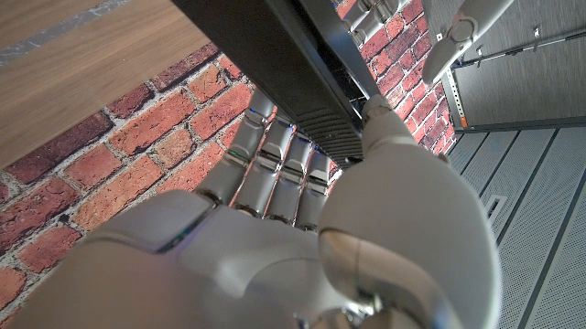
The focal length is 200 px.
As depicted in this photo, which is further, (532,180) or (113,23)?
(532,180)

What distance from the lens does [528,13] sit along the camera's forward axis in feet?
4.185

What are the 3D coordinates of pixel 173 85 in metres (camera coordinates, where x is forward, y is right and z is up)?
(0.488, -0.295, 0.191)

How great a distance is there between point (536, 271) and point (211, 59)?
1639 mm

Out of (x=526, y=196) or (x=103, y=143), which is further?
(x=526, y=196)

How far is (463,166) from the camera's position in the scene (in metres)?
1.641

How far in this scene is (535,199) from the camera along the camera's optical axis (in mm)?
1201

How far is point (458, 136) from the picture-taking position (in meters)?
1.889

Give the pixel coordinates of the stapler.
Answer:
(284, 63)

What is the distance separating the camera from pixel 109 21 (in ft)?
0.827

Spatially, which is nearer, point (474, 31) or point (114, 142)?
point (474, 31)

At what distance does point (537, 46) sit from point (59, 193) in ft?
7.687

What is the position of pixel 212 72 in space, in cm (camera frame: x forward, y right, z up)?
(52.4, -21.6, 23.5)

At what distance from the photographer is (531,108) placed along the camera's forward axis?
4.777 feet

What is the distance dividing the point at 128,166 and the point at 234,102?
0.928 feet

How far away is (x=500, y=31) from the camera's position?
55.99 inches

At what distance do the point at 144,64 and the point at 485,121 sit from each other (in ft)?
7.526

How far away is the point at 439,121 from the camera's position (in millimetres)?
960
